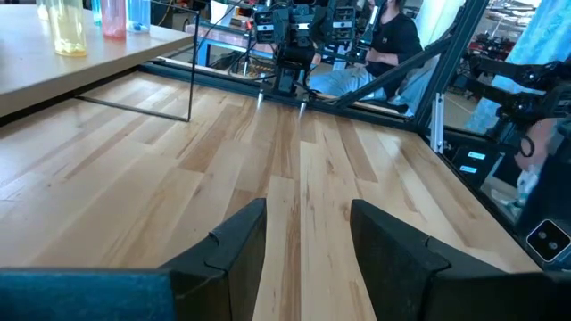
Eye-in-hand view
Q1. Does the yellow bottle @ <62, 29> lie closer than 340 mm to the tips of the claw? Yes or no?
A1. yes

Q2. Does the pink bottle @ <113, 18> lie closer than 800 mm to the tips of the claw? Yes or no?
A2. yes

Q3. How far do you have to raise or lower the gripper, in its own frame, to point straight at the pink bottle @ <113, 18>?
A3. up 97 mm

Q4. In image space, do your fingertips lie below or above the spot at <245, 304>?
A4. above

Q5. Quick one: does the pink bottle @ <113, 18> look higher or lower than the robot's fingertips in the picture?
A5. higher

